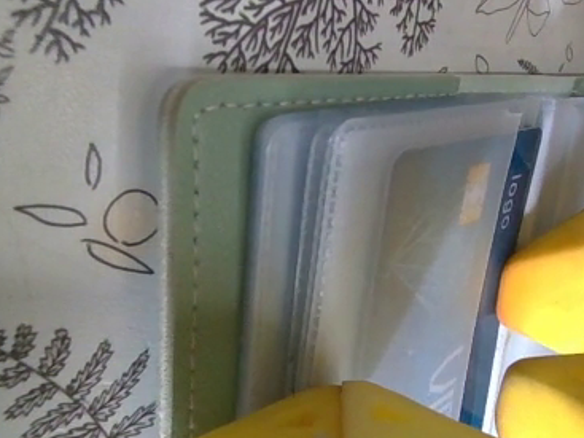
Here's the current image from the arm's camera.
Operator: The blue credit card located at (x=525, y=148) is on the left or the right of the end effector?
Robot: right
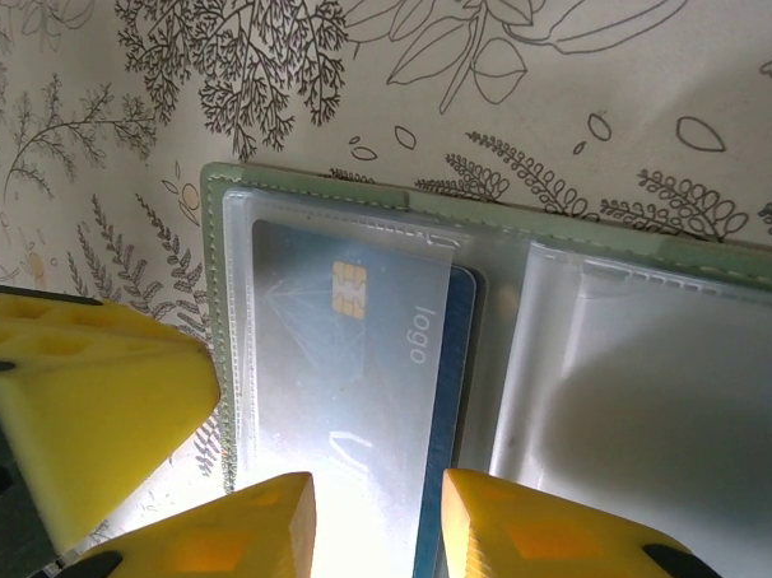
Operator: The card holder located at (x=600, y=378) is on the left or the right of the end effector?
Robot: right
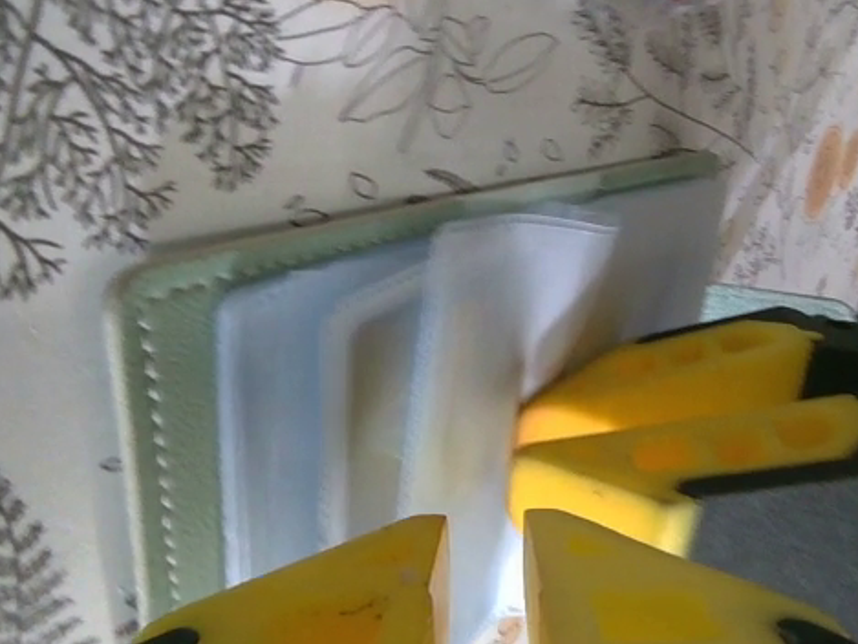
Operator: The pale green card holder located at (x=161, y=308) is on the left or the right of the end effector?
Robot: left
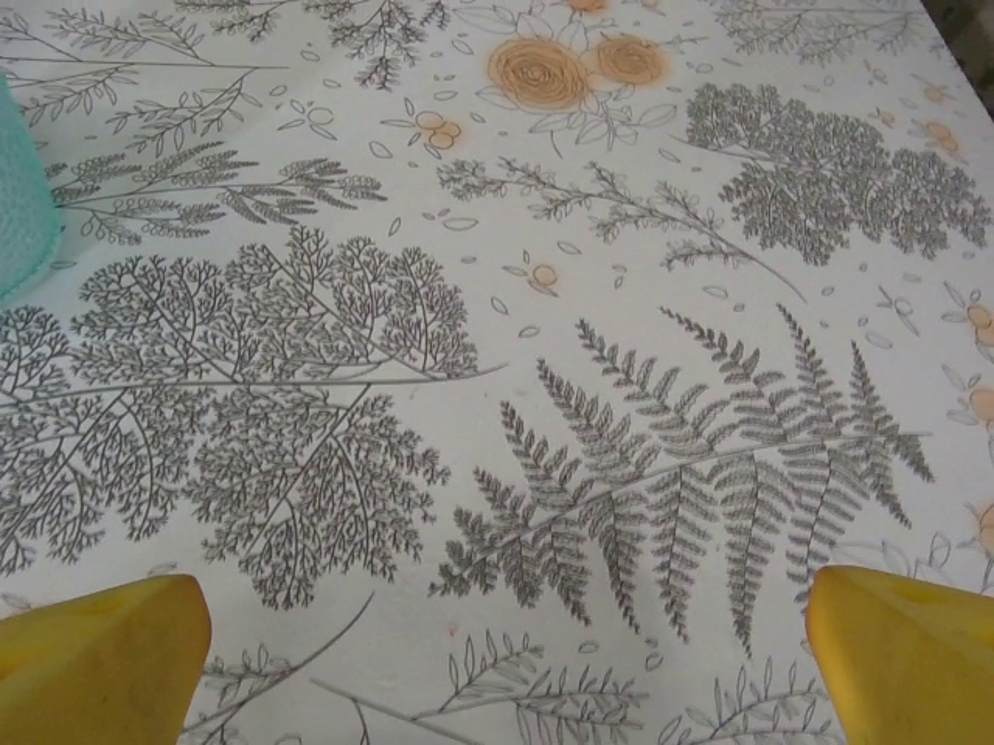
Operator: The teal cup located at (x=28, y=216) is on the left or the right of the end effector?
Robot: left
